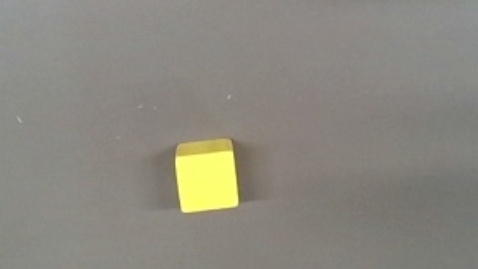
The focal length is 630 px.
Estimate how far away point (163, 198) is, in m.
0.575
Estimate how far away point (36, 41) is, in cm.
55.8
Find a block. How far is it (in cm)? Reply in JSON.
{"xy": [206, 174], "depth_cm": 52.1}
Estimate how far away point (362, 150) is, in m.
0.569
